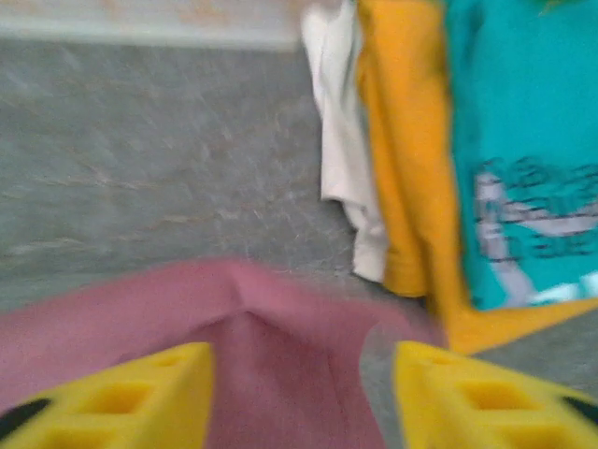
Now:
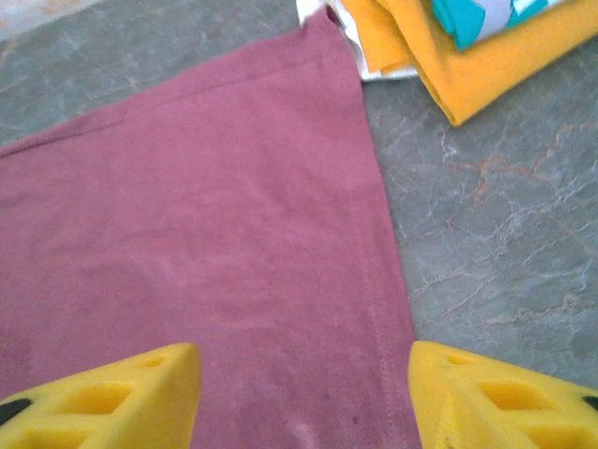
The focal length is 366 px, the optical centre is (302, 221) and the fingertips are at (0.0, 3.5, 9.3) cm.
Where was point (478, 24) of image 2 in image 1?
[501, 303]
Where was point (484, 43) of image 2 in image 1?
[496, 309]
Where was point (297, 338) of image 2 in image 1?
out of view
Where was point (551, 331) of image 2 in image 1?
out of view
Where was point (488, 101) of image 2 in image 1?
[483, 347]
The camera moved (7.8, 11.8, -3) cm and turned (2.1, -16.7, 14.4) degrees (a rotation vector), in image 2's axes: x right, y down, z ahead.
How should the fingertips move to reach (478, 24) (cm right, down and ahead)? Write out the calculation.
Same point in image 1: (501, 303)
Lens distortion: small
With the camera's turn undone = (501, 303) rotated by (-2.1, 16.7, -14.4) degrees = (695, 258)
Parallax in y = 258 - 24 = 234 px
Pixels from centre = 258 - 221 = 37 px
Depth = (focal length · move down - pixels from centre · move ahead) / parallax = (366 · 11.8 - 37 · (-3)) / 234 = (4318.8 - (-111)) / 234 = 4429.8 / 234 = 18.9 cm
Right of the camera ≈ 9.2 cm
Down from the camera ≈ -10.3 cm
From the fingertips = (right, down, depth) - fingertips = (9.2, -10.3, 18.9) - (0.0, 3.5, 9.3) = (9.2, -13.8, 9.6) cm
Between the fingers? no
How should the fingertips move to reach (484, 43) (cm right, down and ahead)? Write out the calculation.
Same point in image 1: (496, 309)
Lens distortion: small
With the camera's turn undone = (496, 309) rotated by (-2.1, 16.7, -14.4) degrees = (689, 267)
Parallax in y = 267 - 43 = 224 px
Pixels from centre = 267 - 221 = 46 px
Depth = (focal length · move down - pixels from centre · move ahead) / parallax = (366 · 11.8 - 46 · (-3)) / 224 = (4318.8 - (-138)) / 224 = 4456.8 / 224 = 19.9 cm
Right of the camera ≈ 10.0 cm
Down from the camera ≈ -9.8 cm
From the fingertips = (right, down, depth) - fingertips = (10.0, -9.8, 19.9) - (0.0, 3.5, 9.3) = (10.0, -13.3, 10.6) cm
Between the fingers? no
